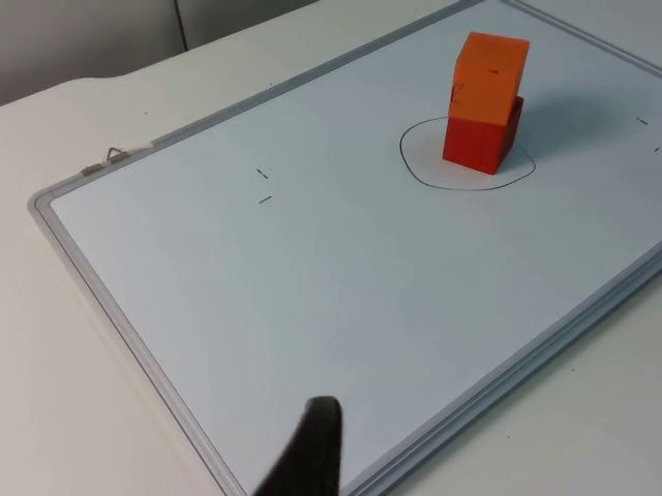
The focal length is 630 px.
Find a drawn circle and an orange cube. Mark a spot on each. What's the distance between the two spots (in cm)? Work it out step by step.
Drawn circle: at (421, 142), depth ≈ 60.4 cm
Orange cube: at (486, 103), depth ≈ 51.8 cm
Gap across the image ≈ 4.3 cm
Depth gap = 60.4 - 51.8 = 8.6 cm
Total distance = √(gap across the image² + depth gap²) = √(4.3² + 8.6²) = 9.6 cm
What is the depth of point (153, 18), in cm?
77.2
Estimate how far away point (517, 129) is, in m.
0.61
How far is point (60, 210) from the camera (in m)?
0.56
